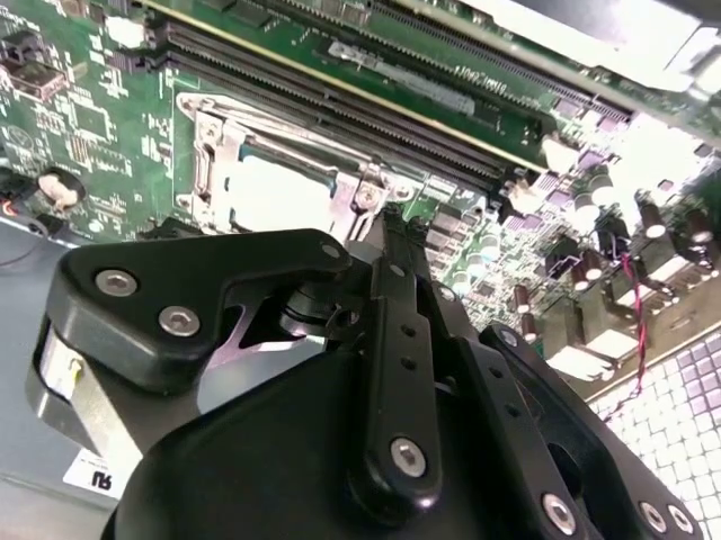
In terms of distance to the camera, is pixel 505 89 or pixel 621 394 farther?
pixel 621 394

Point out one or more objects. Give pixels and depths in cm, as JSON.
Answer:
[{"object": "cpu cover", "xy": [215, 147], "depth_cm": 18.9}]

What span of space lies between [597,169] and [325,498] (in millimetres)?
153

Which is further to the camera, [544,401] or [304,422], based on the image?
[544,401]

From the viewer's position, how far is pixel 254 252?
9.8 cm

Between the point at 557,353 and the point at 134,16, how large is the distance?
20.6 centimetres

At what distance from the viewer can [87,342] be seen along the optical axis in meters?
0.069

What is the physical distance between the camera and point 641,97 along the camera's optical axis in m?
0.077

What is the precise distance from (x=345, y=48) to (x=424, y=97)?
29mm

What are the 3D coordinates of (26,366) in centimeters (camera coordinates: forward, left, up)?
(21.3, 16.0, -4.8)

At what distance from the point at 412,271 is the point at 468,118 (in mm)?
50

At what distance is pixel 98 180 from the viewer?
8.81 inches

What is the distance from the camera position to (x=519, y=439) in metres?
0.075

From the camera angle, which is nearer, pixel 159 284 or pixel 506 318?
pixel 159 284

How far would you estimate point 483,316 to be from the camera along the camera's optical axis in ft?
0.763

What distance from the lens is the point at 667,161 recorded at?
15.4 centimetres

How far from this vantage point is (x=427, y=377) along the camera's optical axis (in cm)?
8.1

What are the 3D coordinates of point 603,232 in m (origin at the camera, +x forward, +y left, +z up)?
(0.174, -0.096, 0.014)
